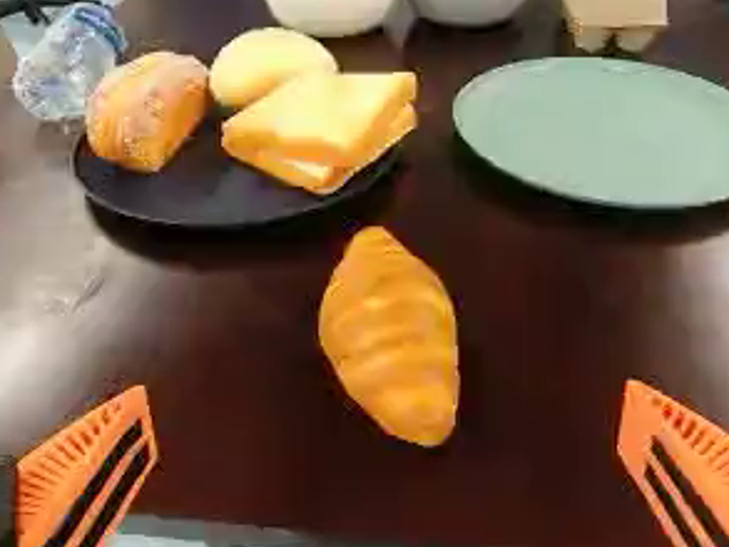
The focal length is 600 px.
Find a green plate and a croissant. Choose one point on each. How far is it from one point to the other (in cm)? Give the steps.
Green plate: pixel (593, 130), depth ≈ 49.3 cm
Croissant: pixel (389, 324), depth ≈ 27.5 cm
Offset across the image ≈ 22.0 cm
Depth offset = 49.3 - 27.5 = 21.8 cm
Total distance = √(offset across the image² + depth offset²) = √(22.0² + 21.8²) = 31.0 cm
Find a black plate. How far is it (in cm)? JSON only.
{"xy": [205, 192], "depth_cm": 43.0}
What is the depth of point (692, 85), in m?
0.541
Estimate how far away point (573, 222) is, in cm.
40.3
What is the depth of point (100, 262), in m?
0.371
